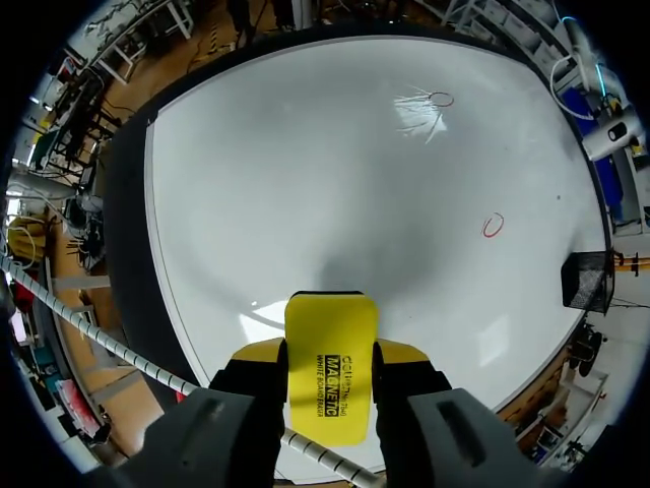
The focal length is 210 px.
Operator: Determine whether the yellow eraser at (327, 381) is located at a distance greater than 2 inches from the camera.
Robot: Yep.
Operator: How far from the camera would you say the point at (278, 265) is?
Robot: 7.1 inches.
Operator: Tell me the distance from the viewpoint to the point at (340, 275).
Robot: 7.1 inches.
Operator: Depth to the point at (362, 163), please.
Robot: 7.3 inches.
